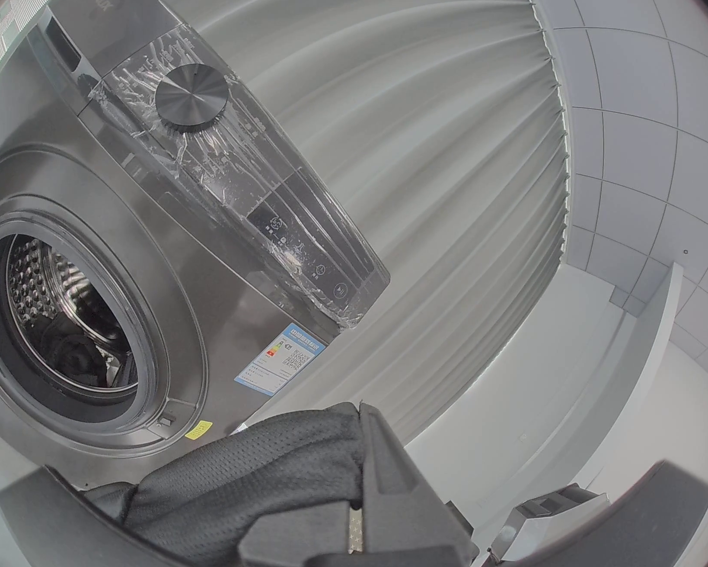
Could you estimate how far the spot at pixel (485,241) is from the camera? Its depth is about 106.7 cm.
From where this photo was taken, how far away is the spot at pixel (158,359)? Close to 20.2 cm.
how about the spot at pixel (231,123), is it farther than 40 cm from the camera No
How far is the spot at pixel (447,173) from me, looking through this camera? 78.5 cm or so.
The spot at pixel (297,176) is how far from the camera? Roughly 19.8 cm.
